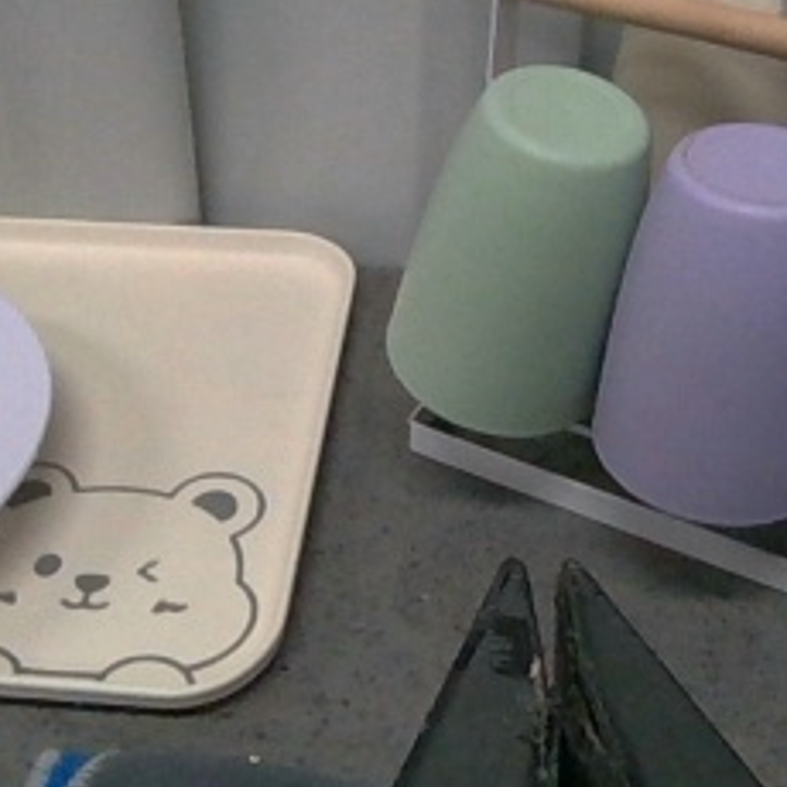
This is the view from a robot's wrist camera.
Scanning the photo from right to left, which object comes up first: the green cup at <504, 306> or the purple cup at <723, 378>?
the purple cup
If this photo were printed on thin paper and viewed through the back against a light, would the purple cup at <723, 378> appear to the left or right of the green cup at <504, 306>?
left
